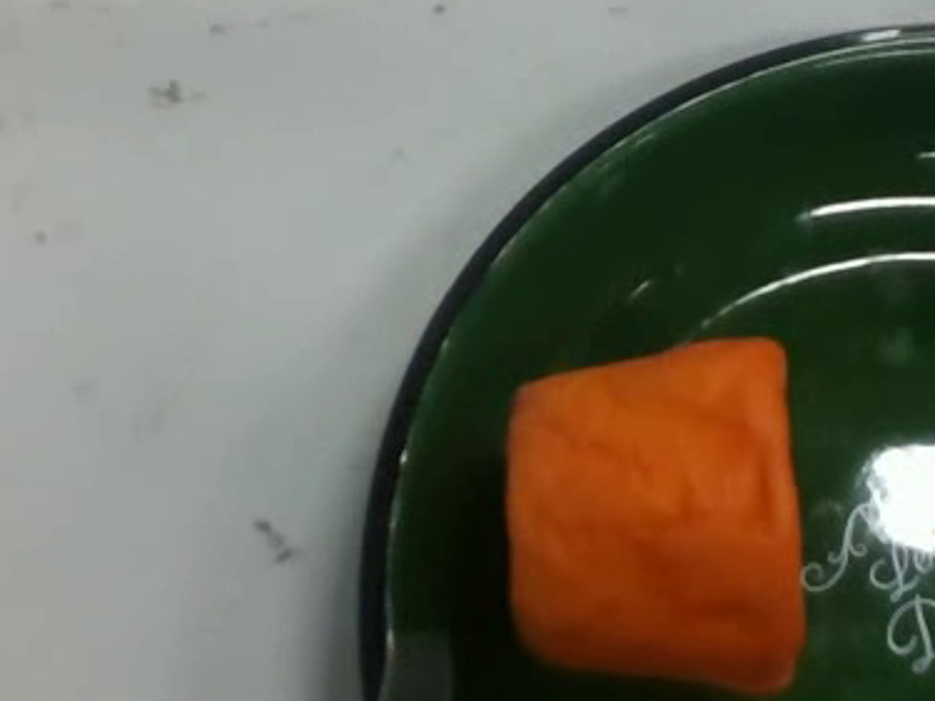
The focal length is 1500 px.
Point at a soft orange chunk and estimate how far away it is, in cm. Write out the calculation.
Position in the image: (656, 515)
Edges: (643, 358), (661, 680)
Span in pixels = sqrt((661 - 643)^2 + (680 - 358)^2) = 323 px
True span ≈ 5.3 cm
Depth = focal length * true span / span in pixels = 1500 * 5.3 / 323 = 24.6 cm
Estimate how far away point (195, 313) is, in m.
0.315
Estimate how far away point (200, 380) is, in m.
0.310
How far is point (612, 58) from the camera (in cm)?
33.8
